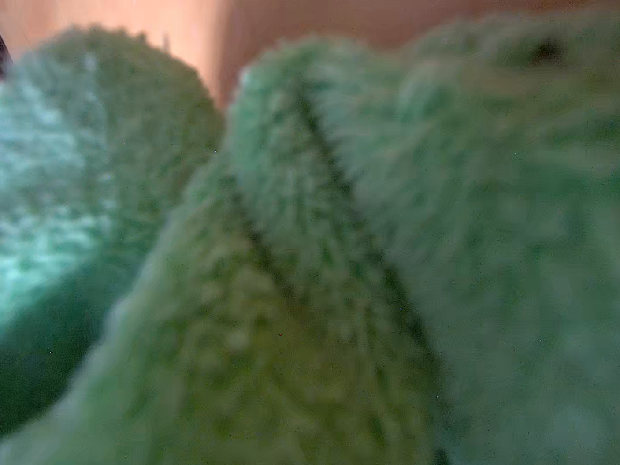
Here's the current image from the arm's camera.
Operator: Need depth of the spot at (85,56) from the camera. Measure in millimeters. Number only.
Robot: 55
Operator: Need depth of the spot at (23,231) from the camera. Measure in millimeters. Number only.
Robot: 48
Operator: Need depth of the spot at (15,169) from the camera. Measure in millimeters. Number only.
Robot: 49
Operator: Need depth of the spot at (72,58) from the camera. Measure in millimeters. Number only.
Robot: 54
Operator: Need depth of the spot at (76,88) from the camera. Measure in millimeters. Number only.
Robot: 53
Operator: Need depth of the spot at (20,165) from the camera. Measure in millimeters. Number only.
Robot: 50
